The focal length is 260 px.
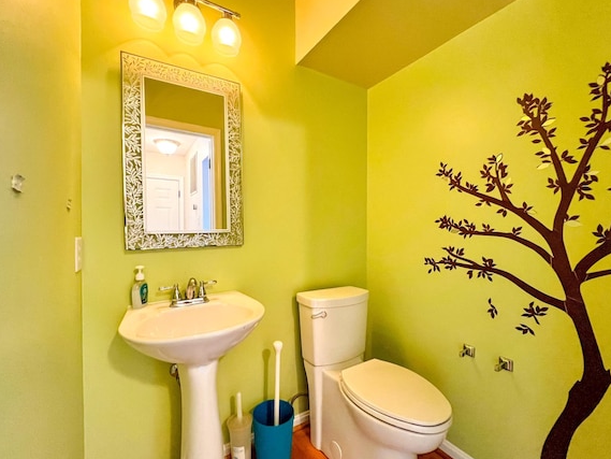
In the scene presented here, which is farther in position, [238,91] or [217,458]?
[238,91]

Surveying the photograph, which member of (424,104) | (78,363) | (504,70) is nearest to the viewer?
(78,363)

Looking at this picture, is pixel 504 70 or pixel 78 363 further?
pixel 504 70

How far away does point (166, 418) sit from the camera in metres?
1.19

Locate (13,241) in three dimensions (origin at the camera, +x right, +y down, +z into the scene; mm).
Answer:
(-544, 23, 492)

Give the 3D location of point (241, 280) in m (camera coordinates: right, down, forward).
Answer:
(-0.34, 0.27, 1.37)

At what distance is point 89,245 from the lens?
41.7 inches

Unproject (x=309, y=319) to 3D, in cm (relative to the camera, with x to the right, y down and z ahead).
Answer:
(2, 48, 139)

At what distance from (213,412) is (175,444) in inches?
15.6

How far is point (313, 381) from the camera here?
54.9 inches

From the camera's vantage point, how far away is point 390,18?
1212 millimetres

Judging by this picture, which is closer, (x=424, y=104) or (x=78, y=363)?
(x=78, y=363)

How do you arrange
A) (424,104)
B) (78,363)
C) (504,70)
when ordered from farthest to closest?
(424,104)
(504,70)
(78,363)

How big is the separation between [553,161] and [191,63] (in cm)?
159

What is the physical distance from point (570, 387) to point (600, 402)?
8cm

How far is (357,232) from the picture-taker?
1.79 m

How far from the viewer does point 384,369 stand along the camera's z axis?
4.22 feet

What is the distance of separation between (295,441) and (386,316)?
872mm

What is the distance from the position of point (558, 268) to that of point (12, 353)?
62.1 inches

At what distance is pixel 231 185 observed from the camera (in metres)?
1.34

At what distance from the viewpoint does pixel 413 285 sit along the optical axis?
1513 millimetres

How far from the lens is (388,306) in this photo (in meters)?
1.67

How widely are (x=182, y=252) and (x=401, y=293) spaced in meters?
1.24
